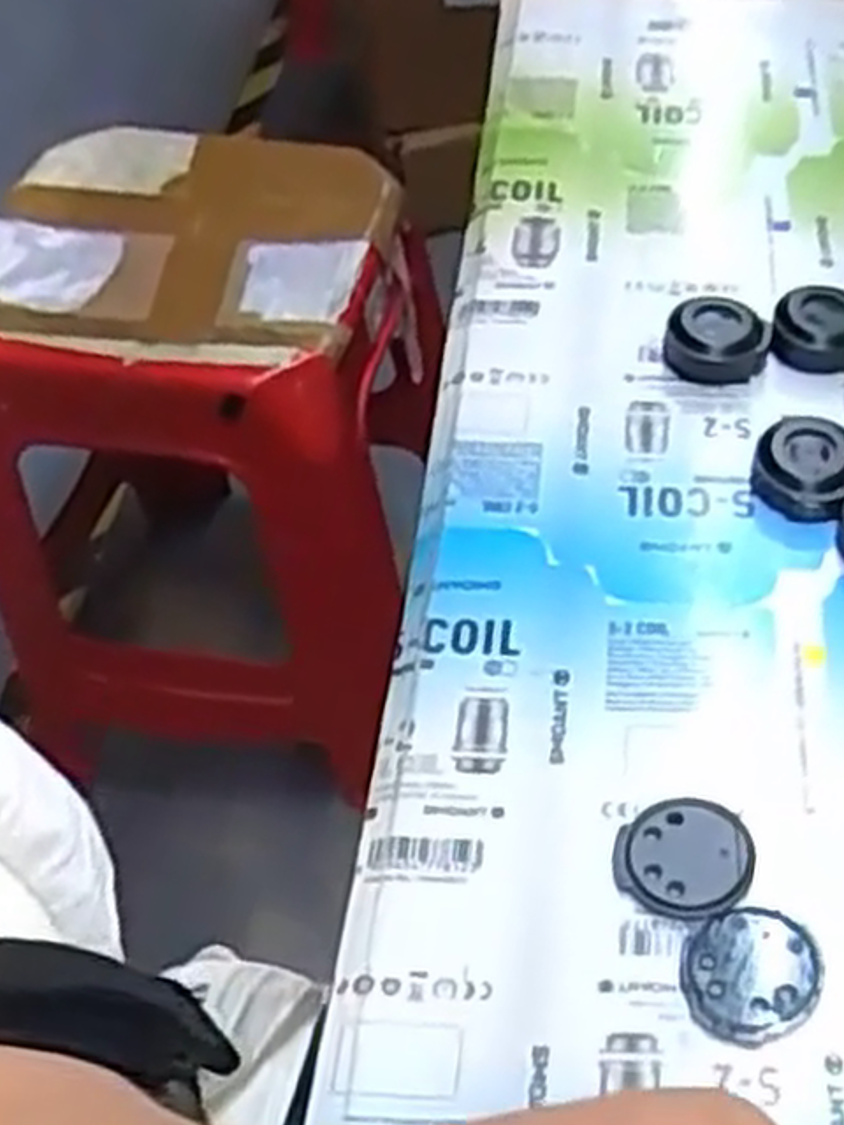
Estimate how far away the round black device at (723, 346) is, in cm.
39.8
